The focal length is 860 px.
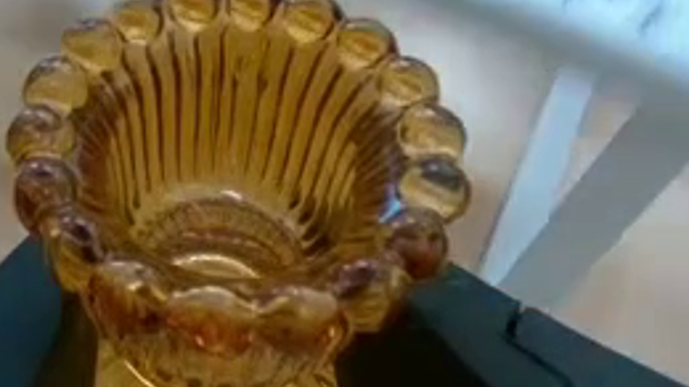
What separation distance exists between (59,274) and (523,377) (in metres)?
0.038

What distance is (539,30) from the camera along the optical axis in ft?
0.631

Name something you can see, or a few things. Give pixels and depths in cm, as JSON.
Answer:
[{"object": "amber holder", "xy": [226, 226], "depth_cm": 10.0}]

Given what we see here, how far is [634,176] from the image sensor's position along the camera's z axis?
21.5cm

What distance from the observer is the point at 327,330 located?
0.077 meters

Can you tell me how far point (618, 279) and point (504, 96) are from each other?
8.5 centimetres

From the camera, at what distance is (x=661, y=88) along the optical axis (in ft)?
0.632

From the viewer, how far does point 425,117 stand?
0.089m

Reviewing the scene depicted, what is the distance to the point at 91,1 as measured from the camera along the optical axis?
1.147ft

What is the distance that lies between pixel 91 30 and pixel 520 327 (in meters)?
0.048

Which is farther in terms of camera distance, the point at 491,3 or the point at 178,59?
the point at 491,3

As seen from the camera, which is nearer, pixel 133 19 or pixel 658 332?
pixel 133 19

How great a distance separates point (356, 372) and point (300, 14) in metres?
0.037

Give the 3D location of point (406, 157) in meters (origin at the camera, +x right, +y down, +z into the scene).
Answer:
(0.005, -0.004, 0.086)

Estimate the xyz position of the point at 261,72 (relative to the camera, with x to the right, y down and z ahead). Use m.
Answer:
(-0.009, -0.013, 0.092)

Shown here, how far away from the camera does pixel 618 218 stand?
0.741ft

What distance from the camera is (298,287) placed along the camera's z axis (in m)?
0.076
